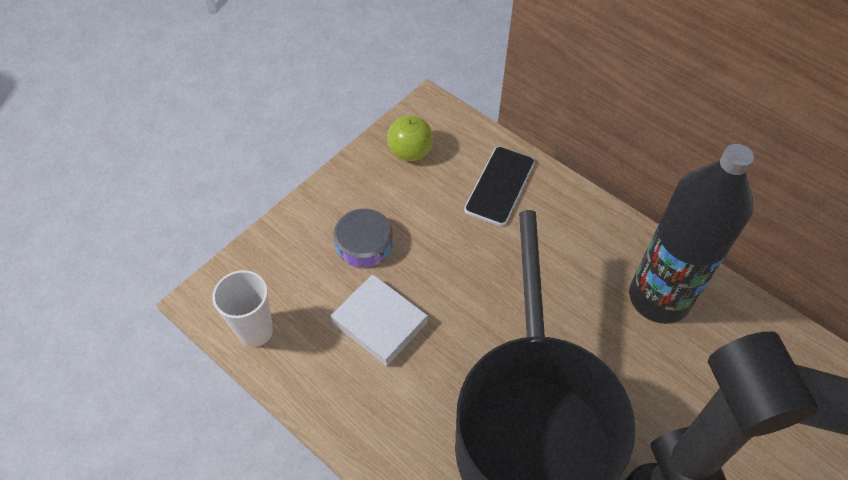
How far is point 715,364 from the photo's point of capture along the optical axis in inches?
23.18

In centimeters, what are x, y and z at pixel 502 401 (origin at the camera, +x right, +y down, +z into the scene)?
(10.1, 20.8, 96.5)

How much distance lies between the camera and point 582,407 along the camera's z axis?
96.1cm

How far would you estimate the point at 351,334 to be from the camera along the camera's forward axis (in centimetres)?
100.5

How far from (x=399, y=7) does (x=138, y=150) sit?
90.8cm

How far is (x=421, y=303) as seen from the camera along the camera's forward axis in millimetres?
1047

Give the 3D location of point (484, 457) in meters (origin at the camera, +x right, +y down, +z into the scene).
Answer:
(0.075, 0.269, 0.926)

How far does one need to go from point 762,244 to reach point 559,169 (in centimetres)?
46.8

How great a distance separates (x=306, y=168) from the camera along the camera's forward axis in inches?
78.66

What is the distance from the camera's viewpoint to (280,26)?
2.299 meters

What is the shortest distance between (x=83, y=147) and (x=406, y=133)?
1.275 m

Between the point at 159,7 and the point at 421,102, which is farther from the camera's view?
the point at 159,7

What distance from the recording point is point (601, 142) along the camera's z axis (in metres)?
1.488

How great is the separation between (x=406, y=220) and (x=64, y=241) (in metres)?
1.147

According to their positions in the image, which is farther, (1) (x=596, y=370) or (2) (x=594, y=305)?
(2) (x=594, y=305)

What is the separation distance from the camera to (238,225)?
189.7cm

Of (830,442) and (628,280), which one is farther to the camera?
(628,280)

